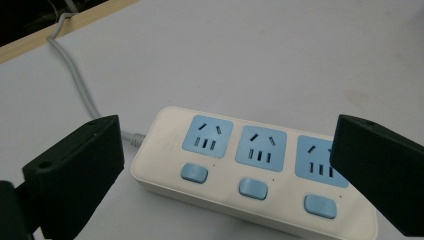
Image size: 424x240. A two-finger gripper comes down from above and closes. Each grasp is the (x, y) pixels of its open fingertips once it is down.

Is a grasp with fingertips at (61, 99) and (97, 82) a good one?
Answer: No

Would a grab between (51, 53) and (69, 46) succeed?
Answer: Yes

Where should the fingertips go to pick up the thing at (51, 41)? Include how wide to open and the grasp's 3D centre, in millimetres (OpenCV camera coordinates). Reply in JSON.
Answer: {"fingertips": [[55, 64], [78, 53]], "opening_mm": 33, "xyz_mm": [-197, -84, 293]}

